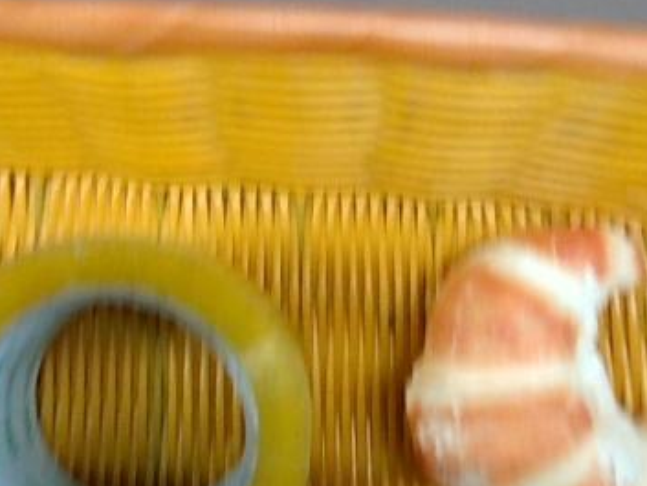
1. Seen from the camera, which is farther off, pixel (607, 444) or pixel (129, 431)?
Pixel (129, 431)
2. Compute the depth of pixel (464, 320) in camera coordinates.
211 millimeters
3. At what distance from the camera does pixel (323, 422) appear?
239 millimeters
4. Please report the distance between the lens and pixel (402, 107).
204 millimeters
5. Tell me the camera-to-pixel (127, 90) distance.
195 millimeters
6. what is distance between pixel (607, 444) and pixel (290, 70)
139 millimeters
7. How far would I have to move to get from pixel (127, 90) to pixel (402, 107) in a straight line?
76 millimeters
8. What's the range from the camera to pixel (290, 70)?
190 millimeters
